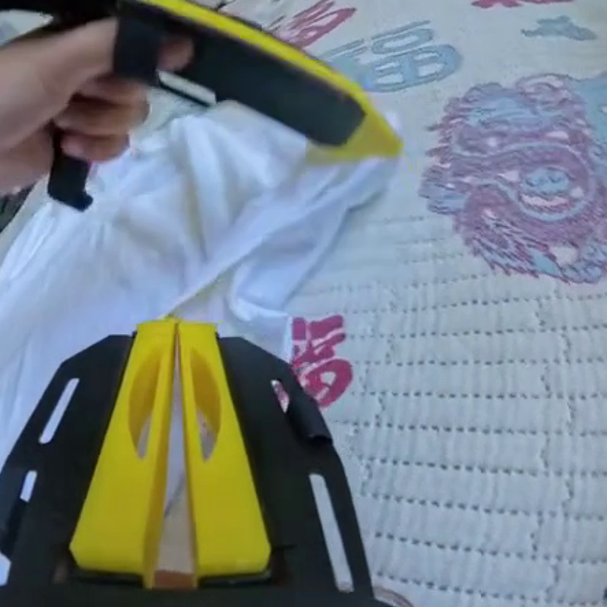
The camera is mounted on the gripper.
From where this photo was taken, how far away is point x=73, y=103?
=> It's about 13.8 centimetres away.
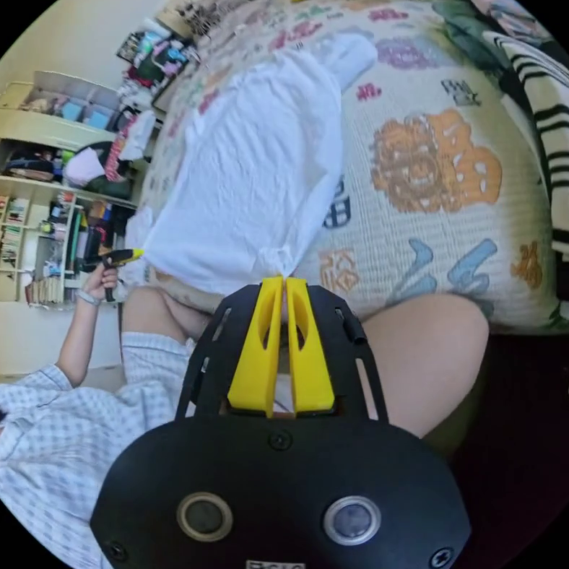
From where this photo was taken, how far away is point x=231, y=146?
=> It's about 38.9 centimetres away.
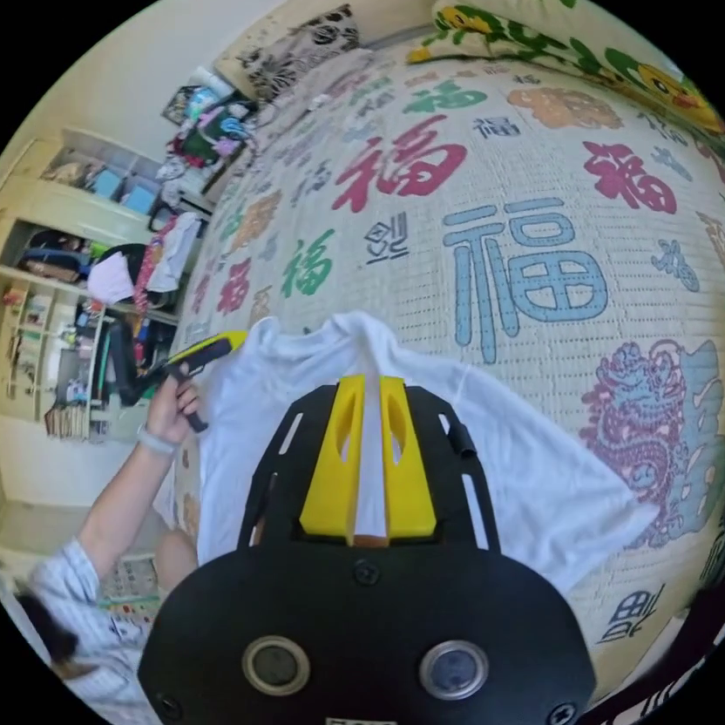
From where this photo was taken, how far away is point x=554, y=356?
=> It's about 15.2 centimetres away.
